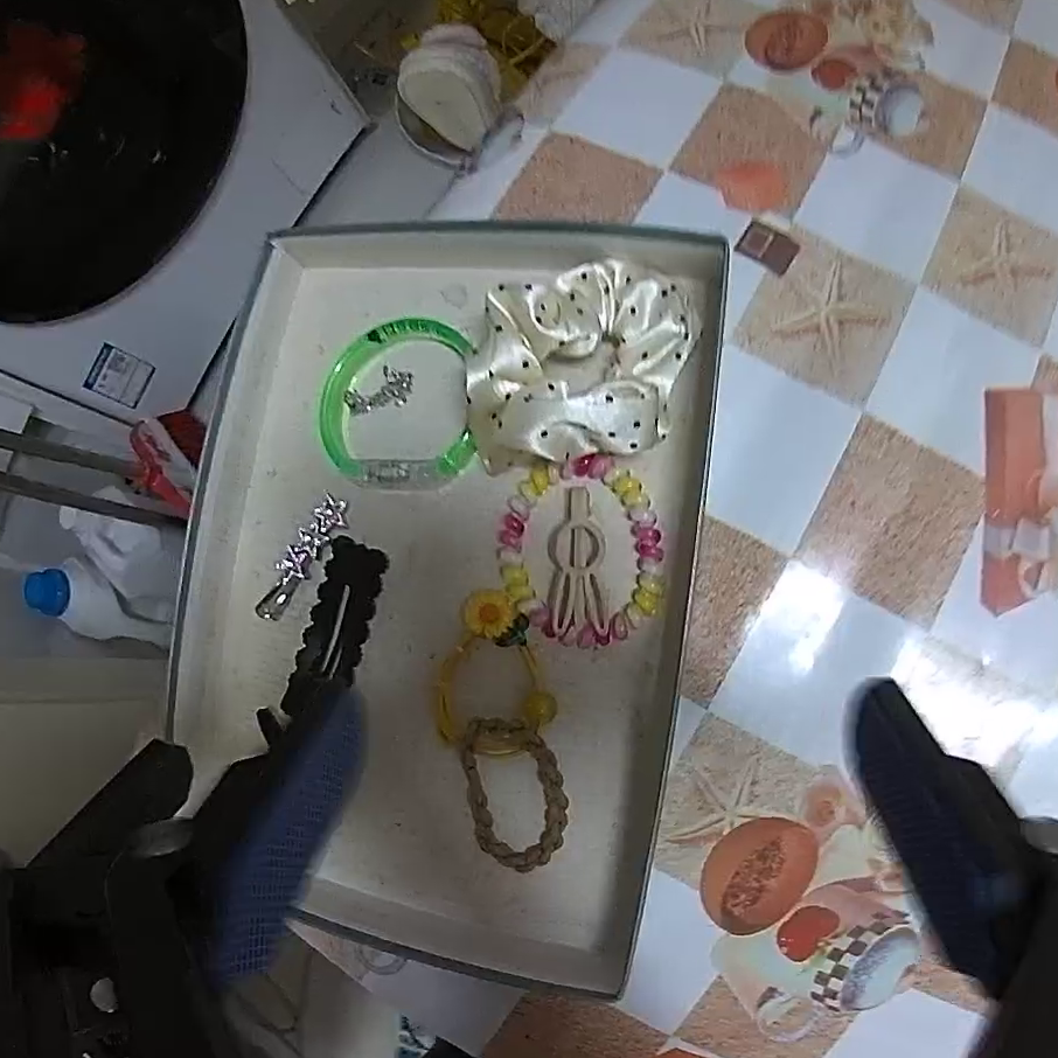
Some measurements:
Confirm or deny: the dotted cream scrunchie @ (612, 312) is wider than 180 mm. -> no
